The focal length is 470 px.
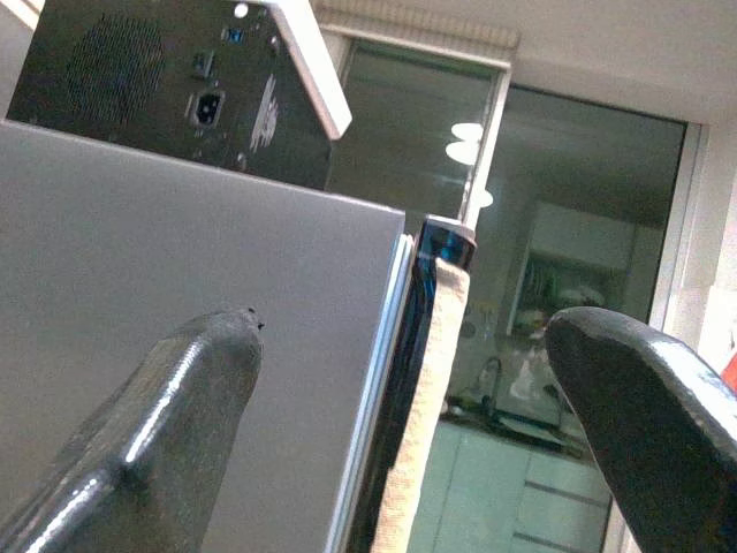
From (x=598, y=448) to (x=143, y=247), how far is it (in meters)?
0.259

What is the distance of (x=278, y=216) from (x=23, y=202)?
15.3 cm

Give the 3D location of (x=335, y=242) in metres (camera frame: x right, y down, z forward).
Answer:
(-0.020, -0.018, 0.265)

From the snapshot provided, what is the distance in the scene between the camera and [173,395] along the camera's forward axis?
0.065 m

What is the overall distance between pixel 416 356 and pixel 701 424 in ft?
0.661

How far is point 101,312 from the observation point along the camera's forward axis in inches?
10.58

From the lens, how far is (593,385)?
0.083 m

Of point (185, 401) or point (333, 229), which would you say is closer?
point (185, 401)

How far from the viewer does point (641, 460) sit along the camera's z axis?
0.072 meters

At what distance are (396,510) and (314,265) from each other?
0.143 m

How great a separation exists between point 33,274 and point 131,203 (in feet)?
0.231

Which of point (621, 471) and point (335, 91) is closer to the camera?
point (621, 471)

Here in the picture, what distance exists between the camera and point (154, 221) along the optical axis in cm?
27.2

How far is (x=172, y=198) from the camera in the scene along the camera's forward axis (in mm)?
273

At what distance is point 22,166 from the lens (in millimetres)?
280

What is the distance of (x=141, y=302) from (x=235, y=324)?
20.8cm

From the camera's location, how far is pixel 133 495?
0.056 m

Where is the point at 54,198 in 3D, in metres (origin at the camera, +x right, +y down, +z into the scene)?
(-0.187, -0.045, 0.277)

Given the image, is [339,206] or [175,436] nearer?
[175,436]

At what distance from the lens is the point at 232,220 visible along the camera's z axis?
27.0 cm

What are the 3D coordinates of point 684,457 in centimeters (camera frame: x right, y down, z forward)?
(4.3, 2.5, 6.4)

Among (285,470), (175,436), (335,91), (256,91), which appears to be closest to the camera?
(175,436)

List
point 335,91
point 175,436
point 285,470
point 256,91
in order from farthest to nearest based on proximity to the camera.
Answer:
point 335,91, point 256,91, point 285,470, point 175,436
